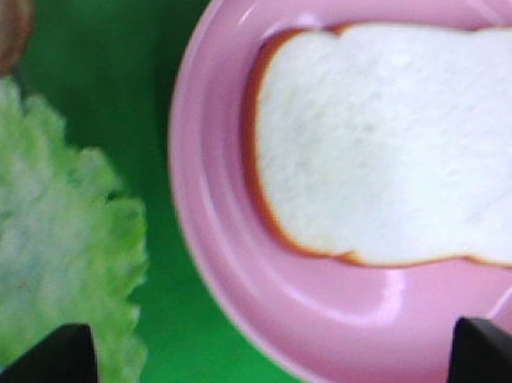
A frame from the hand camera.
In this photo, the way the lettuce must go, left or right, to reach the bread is right.
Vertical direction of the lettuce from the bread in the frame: down
